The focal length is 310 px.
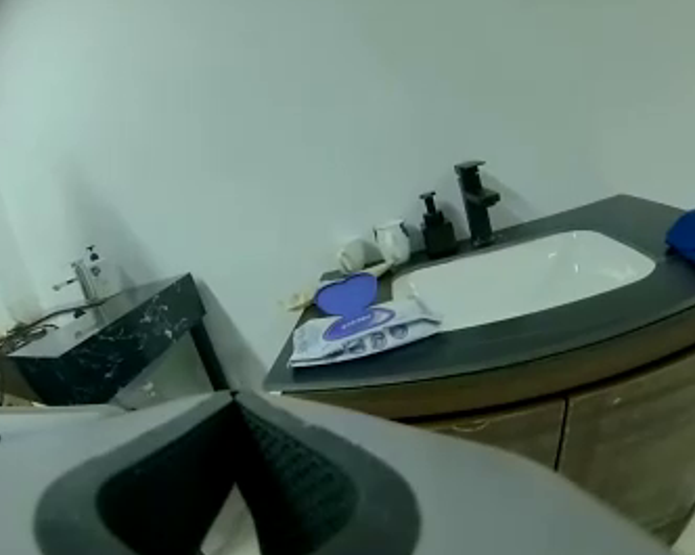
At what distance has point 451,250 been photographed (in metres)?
0.753

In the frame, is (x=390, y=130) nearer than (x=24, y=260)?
Yes

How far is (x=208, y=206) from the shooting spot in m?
0.830

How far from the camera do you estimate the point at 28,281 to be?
1008 millimetres

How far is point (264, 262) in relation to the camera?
87.3 centimetres

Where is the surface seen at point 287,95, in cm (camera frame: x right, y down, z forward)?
(-12.6, -45.6, 71.1)

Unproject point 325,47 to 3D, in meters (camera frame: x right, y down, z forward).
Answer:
(-0.018, -0.553, 0.665)

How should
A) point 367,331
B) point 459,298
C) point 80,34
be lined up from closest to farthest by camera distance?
1. point 367,331
2. point 459,298
3. point 80,34

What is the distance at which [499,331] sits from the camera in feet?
1.417

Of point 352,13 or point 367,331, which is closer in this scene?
point 367,331

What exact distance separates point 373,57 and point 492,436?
0.765 meters

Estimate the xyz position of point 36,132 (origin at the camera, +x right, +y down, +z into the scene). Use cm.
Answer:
(-121.9, -59.0, 77.9)

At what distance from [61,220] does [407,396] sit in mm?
1352

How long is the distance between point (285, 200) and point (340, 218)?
151 mm

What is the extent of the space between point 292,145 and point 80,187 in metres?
0.836

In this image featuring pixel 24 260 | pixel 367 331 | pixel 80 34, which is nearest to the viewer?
pixel 367 331

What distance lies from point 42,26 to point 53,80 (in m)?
0.278

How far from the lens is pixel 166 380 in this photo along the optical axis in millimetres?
1024

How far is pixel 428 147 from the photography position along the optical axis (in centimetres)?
73.3

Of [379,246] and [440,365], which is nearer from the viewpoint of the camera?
[440,365]

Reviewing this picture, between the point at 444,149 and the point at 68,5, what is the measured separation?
54.96 inches

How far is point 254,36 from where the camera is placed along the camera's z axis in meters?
0.660

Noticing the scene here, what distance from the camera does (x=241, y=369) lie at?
1.015 metres
